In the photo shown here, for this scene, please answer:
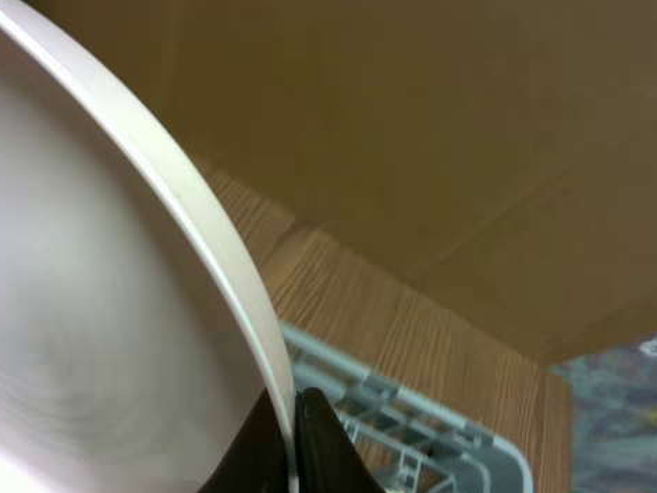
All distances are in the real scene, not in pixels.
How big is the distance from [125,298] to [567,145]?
1.246 ft

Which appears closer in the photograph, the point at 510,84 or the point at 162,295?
the point at 162,295

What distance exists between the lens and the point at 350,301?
529mm

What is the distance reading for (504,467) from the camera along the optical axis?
0.40 meters

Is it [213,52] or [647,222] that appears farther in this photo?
[213,52]

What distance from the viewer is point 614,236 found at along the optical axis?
429mm

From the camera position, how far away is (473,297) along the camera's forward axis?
550 mm

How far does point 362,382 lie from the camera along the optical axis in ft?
1.24

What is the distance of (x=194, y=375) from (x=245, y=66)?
395mm

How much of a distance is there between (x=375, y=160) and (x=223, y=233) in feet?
1.31

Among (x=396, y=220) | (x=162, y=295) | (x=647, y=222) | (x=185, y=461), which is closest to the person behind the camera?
(x=162, y=295)

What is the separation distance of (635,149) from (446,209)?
16.2 centimetres

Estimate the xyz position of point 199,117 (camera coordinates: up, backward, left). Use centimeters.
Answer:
(14.9, -51.1, 14.9)

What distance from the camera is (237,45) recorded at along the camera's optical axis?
43.2 cm

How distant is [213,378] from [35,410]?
7.9 cm

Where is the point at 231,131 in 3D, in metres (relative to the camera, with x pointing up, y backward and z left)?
(0.131, -0.509, 0.111)

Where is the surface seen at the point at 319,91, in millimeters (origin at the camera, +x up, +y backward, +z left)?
(149, -434, 9)

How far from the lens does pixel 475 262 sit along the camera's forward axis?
511 mm

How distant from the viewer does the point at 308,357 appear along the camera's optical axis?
1.214ft

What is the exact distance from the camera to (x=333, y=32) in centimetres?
39.1

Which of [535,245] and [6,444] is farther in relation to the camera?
[535,245]

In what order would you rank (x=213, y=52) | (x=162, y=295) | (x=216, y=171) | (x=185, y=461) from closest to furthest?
(x=162, y=295) < (x=185, y=461) < (x=213, y=52) < (x=216, y=171)
